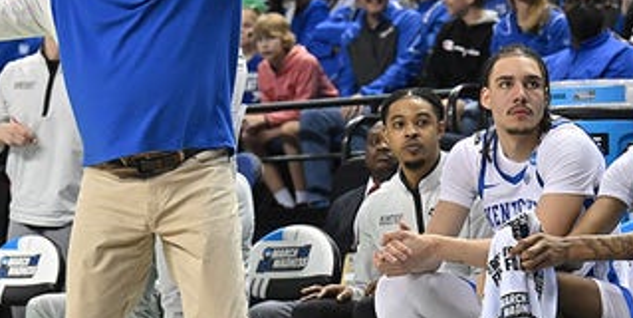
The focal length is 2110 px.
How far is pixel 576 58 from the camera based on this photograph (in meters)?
9.68

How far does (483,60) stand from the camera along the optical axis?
34.7 feet

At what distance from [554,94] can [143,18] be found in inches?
105

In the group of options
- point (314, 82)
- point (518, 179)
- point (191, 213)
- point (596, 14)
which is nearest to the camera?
point (191, 213)

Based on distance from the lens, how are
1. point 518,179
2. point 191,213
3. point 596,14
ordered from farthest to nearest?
point 596,14
point 518,179
point 191,213

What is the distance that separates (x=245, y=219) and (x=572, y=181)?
1869mm

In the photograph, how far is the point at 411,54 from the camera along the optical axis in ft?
36.2

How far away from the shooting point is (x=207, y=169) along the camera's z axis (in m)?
6.08

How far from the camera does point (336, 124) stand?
35.8 ft

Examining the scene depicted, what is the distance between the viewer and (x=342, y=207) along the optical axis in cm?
922

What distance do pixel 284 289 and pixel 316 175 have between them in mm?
2416

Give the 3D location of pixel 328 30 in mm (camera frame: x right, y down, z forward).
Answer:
(70, -748, 12306)

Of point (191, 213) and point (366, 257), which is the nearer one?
point (191, 213)

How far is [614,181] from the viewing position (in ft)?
23.2

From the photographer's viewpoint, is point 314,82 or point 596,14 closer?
point 596,14

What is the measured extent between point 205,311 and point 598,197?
1.67 metres

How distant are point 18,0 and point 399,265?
1.67m

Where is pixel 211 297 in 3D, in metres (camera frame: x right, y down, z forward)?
(-0.30, 0.39, 6.01)

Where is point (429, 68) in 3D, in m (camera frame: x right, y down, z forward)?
(0.57, -0.46, 10.70)

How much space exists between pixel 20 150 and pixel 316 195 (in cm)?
218

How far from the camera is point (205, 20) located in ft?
20.0

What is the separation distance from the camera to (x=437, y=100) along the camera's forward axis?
7940mm
